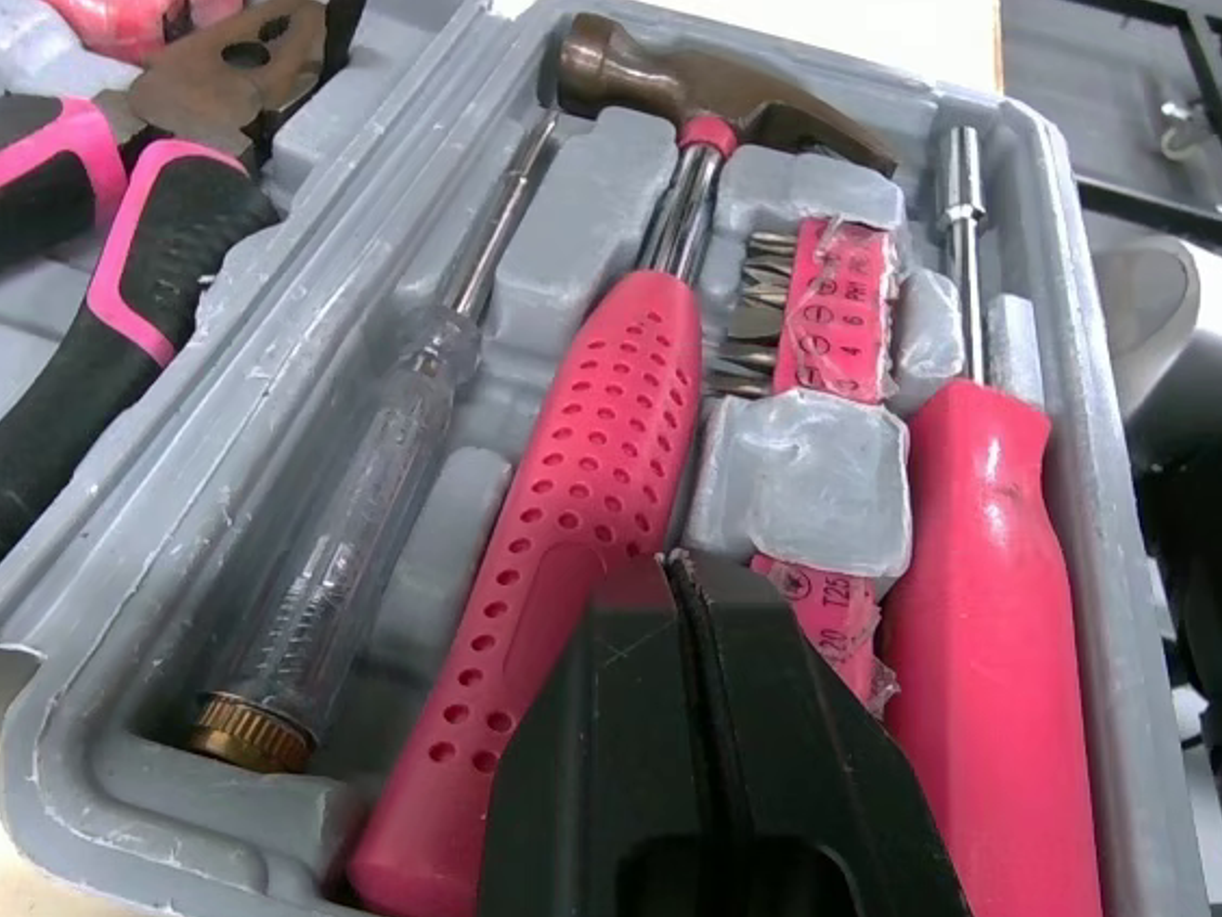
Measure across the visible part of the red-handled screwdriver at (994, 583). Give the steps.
Real span ≈ 2.3 cm
Endpoints: (888, 594), (1067, 577)
Span in the image = sqrt((1067 - 888)^2 + (594 - 577)^2) = 180 px
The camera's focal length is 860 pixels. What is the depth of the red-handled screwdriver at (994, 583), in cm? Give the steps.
Distance = focal length * real span / span in the image = 860 * 2.3 / 180 = 11.0 cm
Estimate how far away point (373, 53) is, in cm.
17.1
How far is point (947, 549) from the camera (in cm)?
11.3
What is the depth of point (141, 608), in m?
0.092
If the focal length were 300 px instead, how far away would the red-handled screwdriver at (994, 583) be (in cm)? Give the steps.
Distance = focal length * real span / span in the image = 300 * 2.3 / 180 = 3.8 cm
